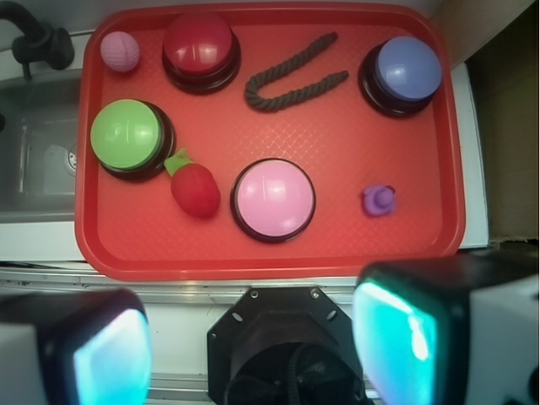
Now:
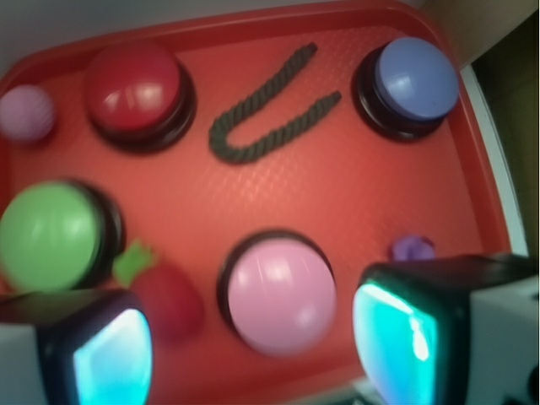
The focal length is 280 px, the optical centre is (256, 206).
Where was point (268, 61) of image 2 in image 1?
[299, 41]
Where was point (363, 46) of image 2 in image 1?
[374, 40]
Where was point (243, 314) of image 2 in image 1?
[245, 207]
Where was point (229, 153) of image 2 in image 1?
[256, 102]
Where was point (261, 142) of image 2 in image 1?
[281, 98]
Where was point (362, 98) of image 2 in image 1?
[364, 79]
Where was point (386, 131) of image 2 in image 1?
[378, 105]
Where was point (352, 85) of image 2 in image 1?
[359, 68]
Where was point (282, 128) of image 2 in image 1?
[298, 91]
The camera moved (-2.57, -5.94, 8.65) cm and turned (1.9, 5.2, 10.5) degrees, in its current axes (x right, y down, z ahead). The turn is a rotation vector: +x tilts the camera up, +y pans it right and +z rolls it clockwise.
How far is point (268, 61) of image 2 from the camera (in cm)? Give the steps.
Same point in image 1: (299, 41)
Lens distortion: small
With the camera's turn undone = (299, 41) rotated by (-1.9, -5.2, -10.5) degrees = (244, 51)
Disparity in x = 244 − 268 = -24 px
Pixels from centre = 244 − 256 = -12 px
Depth = (focal length × move right − pixels from centre × move ahead) ÷ disparity = (280 × (-2.57) − (-12) × 8.65) ÷ (-24) = (-719.6 − (-103.8)) ÷ (-24) = -615.8 ÷ (-24) = 25.7 cm
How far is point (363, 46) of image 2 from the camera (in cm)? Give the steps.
Same point in image 1: (374, 40)
Lens distortion: too large to triangulate
Estimated depth ≈ 25.7 cm
